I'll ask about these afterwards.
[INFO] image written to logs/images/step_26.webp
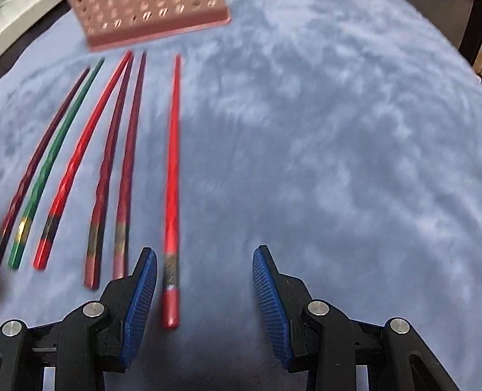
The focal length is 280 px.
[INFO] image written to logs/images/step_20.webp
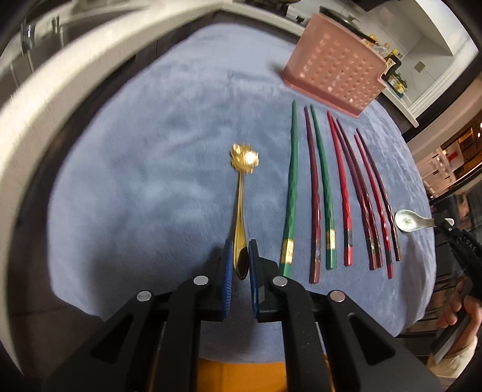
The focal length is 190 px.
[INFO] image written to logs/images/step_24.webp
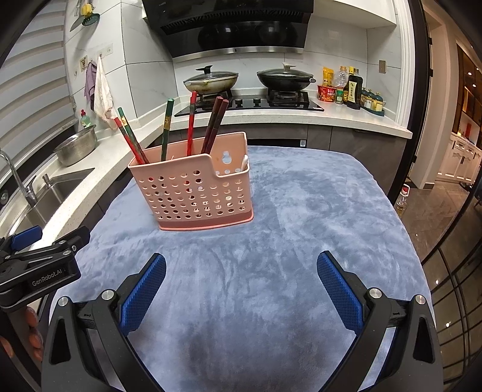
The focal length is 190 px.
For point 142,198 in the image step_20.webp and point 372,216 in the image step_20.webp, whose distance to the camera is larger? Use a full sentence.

In terms of distance to the camera, between point 142,198 in the image step_20.webp and point 372,216 in the image step_20.webp the larger belongs to point 372,216 in the image step_20.webp.

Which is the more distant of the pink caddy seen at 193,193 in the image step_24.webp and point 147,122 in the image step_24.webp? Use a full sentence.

Between the pink caddy seen at 193,193 in the image step_24.webp and point 147,122 in the image step_24.webp, the one lying at greater depth is point 147,122 in the image step_24.webp.

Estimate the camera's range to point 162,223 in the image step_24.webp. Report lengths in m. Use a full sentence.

The distance from the camera to point 162,223 in the image step_24.webp is 0.329 m.

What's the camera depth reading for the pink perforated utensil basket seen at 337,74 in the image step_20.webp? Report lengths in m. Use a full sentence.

The range from the camera to the pink perforated utensil basket seen at 337,74 in the image step_20.webp is 0.229 m.

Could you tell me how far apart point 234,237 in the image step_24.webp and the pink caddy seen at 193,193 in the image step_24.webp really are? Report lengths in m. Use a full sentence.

Point 234,237 in the image step_24.webp and the pink caddy seen at 193,193 in the image step_24.webp are 0.097 m apart.

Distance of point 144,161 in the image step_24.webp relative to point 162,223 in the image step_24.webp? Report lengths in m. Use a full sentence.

In the real scene, point 162,223 in the image step_24.webp and point 144,161 in the image step_24.webp are separated by 0.119 m, point to point.

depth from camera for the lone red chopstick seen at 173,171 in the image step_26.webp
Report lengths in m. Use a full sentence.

The image puts the lone red chopstick seen at 173,171 in the image step_26.webp at a depth of 0.175 m.

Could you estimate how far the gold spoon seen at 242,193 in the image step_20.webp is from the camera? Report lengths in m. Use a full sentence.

The camera sees the gold spoon seen at 242,193 in the image step_20.webp at a depth of 0.159 m.

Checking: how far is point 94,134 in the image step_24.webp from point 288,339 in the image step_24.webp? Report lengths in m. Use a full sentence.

The estimated distance from point 288,339 in the image step_24.webp to point 94,134 in the image step_24.webp is 1.040 m.

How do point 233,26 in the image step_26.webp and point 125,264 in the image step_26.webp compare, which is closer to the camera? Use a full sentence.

Between point 125,264 in the image step_26.webp and point 233,26 in the image step_26.webp, the nearer to the camera turns out to be point 125,264 in the image step_26.webp.

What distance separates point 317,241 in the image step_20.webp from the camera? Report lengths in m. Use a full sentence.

The image puts point 317,241 in the image step_20.webp at a depth of 0.160 m.

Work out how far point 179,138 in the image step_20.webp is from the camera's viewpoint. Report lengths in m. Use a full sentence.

Looking through the camera, point 179,138 in the image step_20.webp is about 0.161 m away.

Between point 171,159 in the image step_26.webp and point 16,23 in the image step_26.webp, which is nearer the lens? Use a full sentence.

When point 16,23 in the image step_26.webp and point 171,159 in the image step_26.webp are compared by distance to the camera, the closer is point 171,159 in the image step_26.webp.

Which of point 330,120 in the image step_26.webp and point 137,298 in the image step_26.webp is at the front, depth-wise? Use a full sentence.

From the camera's viewpoint, the closer of point 330,120 in the image step_26.webp and point 137,298 in the image step_26.webp is point 137,298 in the image step_26.webp.

